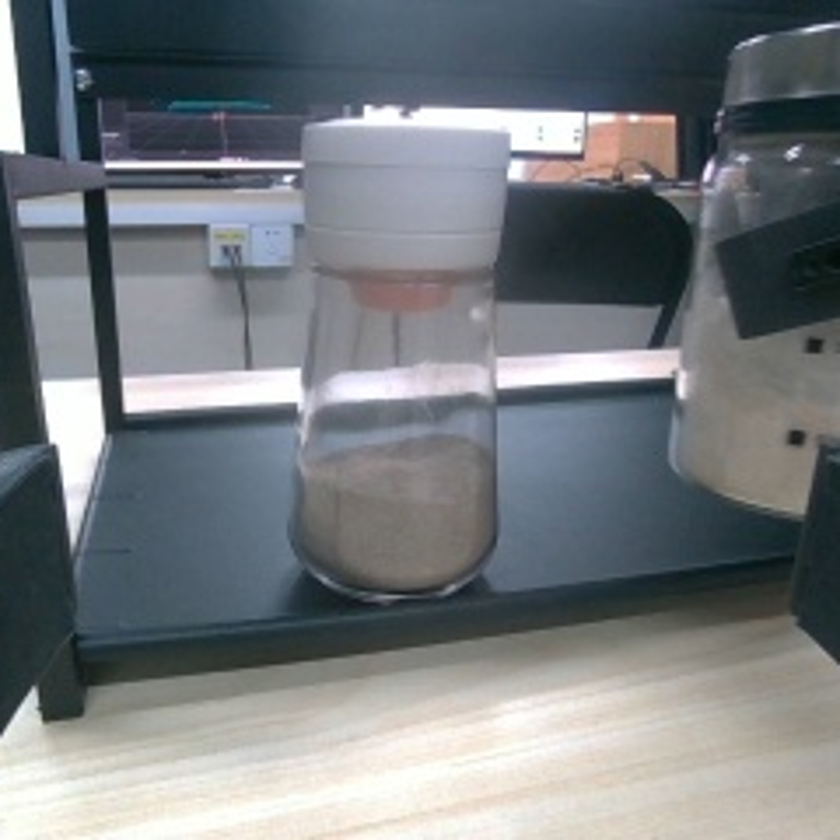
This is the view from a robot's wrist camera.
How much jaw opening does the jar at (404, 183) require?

approx. 0.059 m

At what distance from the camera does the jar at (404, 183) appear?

approx. 0.200 m

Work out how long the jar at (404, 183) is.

approx. 0.147 m

